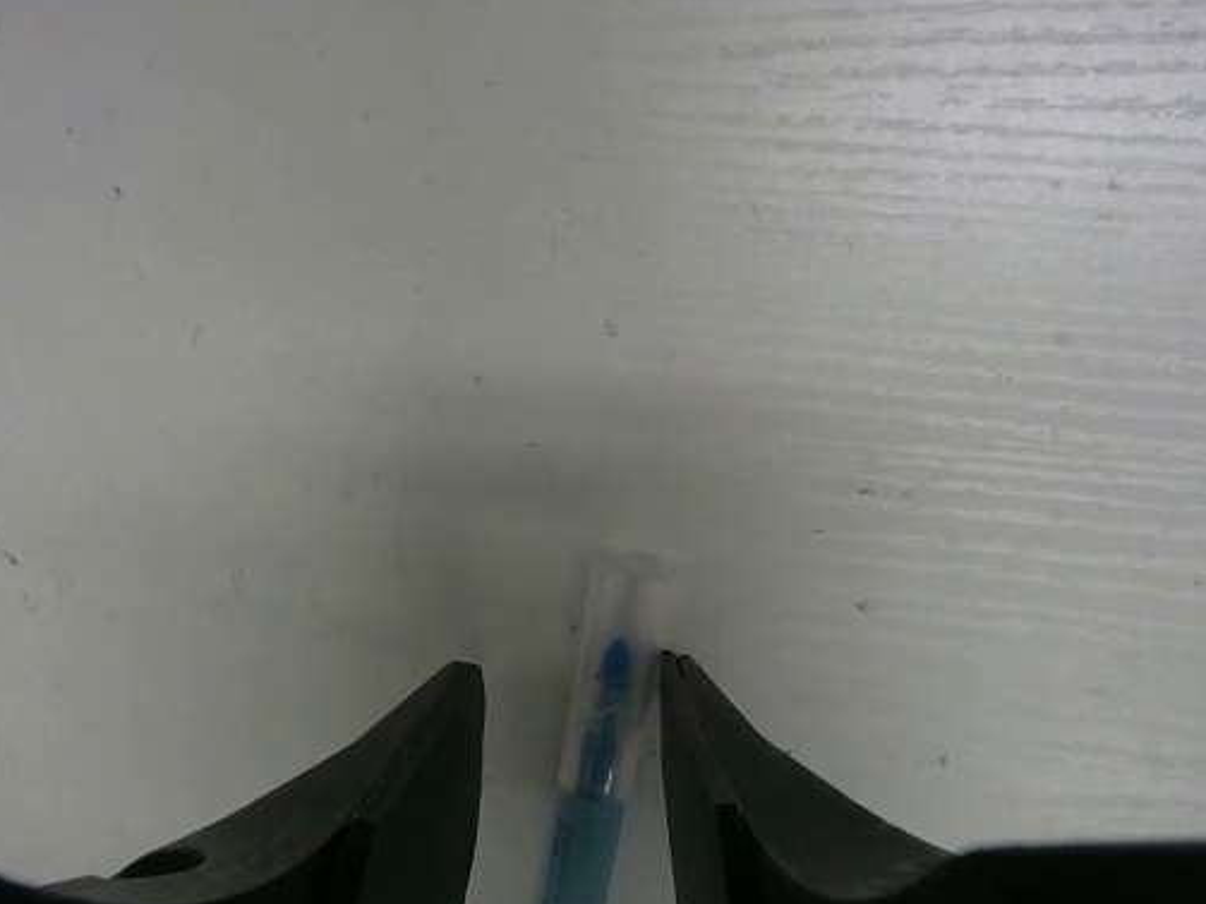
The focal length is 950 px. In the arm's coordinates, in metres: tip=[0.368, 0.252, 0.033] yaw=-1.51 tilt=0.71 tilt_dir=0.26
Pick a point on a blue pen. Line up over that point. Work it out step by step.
Blue pen: at (612, 694)
Where the gripper would land: (577, 669)
Offset right in the image: about 0.005 m
Offset up in the image: about -0.004 m
Image right, in the arm's axes = (cos(yaw), sin(yaw)) = (cos(-1.51), sin(-1.51)) = (0.061, -0.998)
Image up, in the arm's axes = (-sin(yaw), cos(yaw)) = (0.998, 0.061)
Move = offset right * image right + offset up * image up = 0.005 * (0.061, -0.998) + (-0.004) * (0.998, 0.061) = (-0.004, -0.005) m
New position = tip + move = (0.368, 0.252) + (-0.004, -0.005) = (0.364, 0.247) m
Length of the move = sqrt((-0.004)^2 + (-0.005)^2) = 0.006 m
Already lined up (within 0.02 m)? 0.006 < 0.02, so yes
